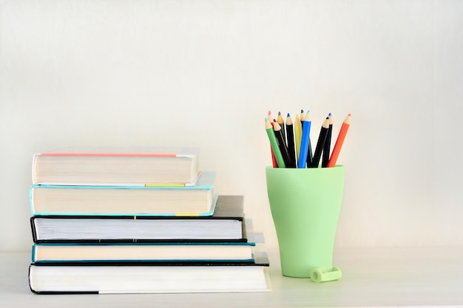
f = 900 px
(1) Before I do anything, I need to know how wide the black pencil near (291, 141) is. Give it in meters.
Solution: 0.008 metres.
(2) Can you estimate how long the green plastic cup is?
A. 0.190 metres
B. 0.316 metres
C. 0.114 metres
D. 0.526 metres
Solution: C
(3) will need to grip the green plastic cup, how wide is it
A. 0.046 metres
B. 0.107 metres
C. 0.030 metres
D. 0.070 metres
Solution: D
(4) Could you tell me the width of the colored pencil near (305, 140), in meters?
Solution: 0.008 metres.
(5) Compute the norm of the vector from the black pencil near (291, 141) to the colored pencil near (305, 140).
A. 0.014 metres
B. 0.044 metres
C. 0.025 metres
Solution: C
